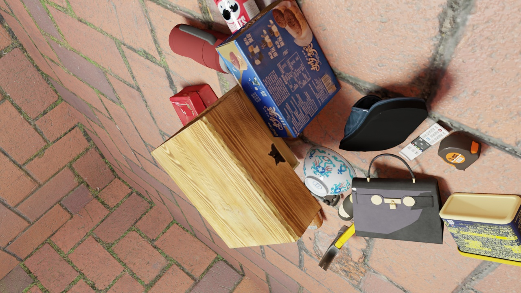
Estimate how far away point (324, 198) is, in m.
1.01
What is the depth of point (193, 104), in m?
1.09
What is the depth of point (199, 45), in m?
0.82
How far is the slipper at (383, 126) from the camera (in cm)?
67.6
